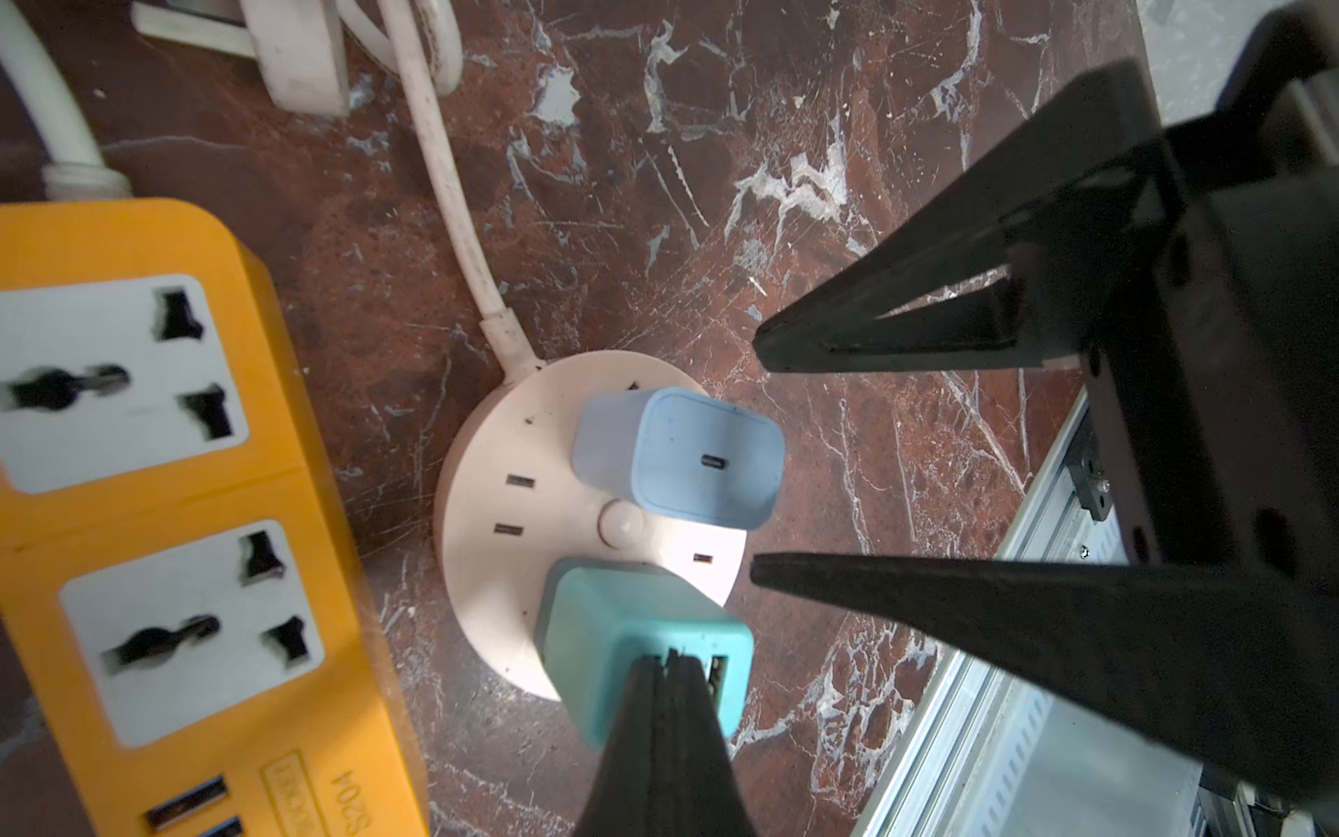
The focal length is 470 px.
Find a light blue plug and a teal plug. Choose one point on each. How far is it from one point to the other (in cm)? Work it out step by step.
Light blue plug: pixel (680, 457), depth ≈ 10.5 cm
Teal plug: pixel (616, 630), depth ≈ 9.5 cm
Difference across the image ≈ 3.5 cm
Depth difference = 10.5 − 9.5 = 1.0 cm
Distance = √(difference across the image² + depth difference²) = √(3.5² + 1.0²) = 3.6 cm
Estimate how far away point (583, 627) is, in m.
0.103
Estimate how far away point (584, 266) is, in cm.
16.8
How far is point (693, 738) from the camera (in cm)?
7.1
